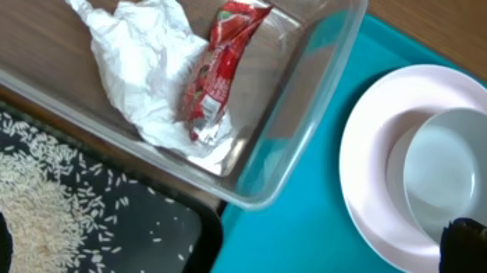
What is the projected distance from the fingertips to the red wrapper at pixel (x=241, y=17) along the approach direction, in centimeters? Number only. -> 30
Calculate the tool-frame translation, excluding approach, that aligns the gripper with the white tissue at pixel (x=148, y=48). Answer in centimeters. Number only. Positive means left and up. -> (6, -6)
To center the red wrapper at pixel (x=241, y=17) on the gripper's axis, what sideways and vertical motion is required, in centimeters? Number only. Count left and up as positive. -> (-1, -5)
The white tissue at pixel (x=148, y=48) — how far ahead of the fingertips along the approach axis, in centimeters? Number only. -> 25
